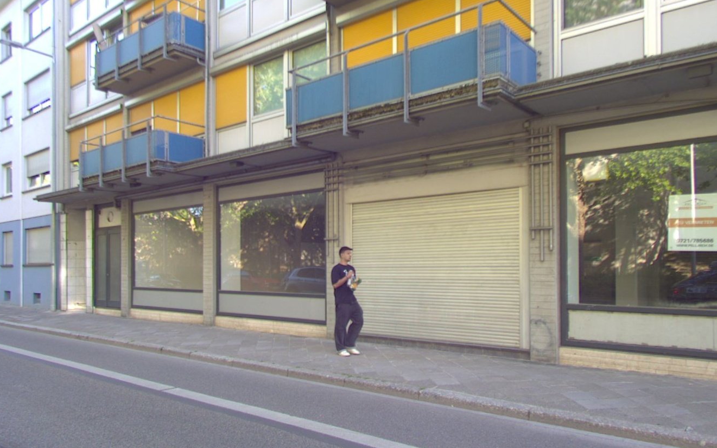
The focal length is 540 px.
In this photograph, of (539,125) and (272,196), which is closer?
(539,125)

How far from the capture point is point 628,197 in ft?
40.6

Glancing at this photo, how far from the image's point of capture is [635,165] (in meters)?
8.90

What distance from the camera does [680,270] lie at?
1866 cm

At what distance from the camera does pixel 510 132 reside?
8.60 metres

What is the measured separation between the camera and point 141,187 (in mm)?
14368

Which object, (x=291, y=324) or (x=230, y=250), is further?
(x=230, y=250)

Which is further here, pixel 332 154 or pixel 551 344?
pixel 332 154

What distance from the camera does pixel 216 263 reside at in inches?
507

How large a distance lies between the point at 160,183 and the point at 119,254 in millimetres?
3537

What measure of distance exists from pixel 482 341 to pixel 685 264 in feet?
43.1

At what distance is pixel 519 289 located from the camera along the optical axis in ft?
27.6

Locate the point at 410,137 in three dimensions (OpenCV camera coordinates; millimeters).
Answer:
(880, -1437, 9513)

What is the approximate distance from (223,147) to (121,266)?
17.5ft

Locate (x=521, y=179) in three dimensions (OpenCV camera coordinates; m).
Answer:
(2.46, -0.65, 8.50)

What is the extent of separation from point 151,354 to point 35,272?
1213 cm

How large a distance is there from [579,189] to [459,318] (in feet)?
8.70

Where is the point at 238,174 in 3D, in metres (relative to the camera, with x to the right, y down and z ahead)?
(-2.73, -1.08, 12.19)

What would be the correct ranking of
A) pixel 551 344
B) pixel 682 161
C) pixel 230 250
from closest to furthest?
pixel 551 344 < pixel 682 161 < pixel 230 250

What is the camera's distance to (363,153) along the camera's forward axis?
10.2 m

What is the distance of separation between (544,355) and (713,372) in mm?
1976

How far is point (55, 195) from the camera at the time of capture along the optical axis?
16.2 meters

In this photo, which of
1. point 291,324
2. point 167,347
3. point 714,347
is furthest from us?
point 291,324
